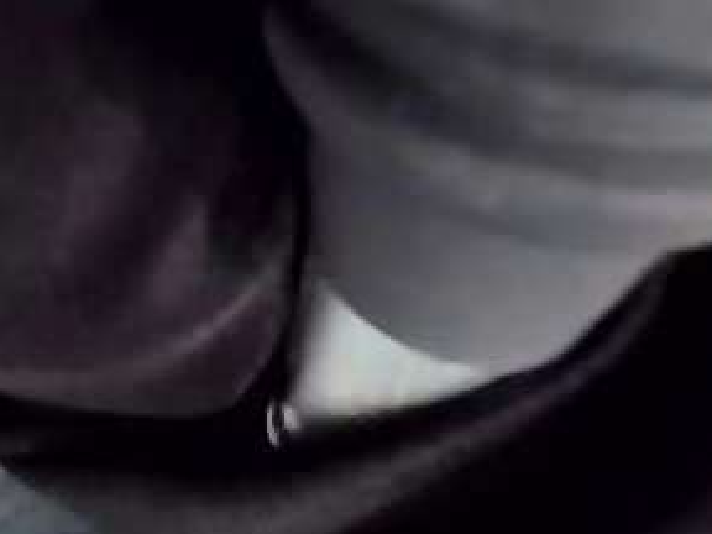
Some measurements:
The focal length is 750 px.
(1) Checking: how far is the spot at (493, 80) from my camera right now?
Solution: 5.2 centimetres
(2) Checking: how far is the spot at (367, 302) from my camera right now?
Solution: 6.9 centimetres
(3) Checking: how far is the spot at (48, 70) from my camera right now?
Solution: 5.6 centimetres
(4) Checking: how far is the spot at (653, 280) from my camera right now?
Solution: 7.7 centimetres
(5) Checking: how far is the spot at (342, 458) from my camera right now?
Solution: 7.6 centimetres
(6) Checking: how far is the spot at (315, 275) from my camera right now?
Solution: 6.9 centimetres
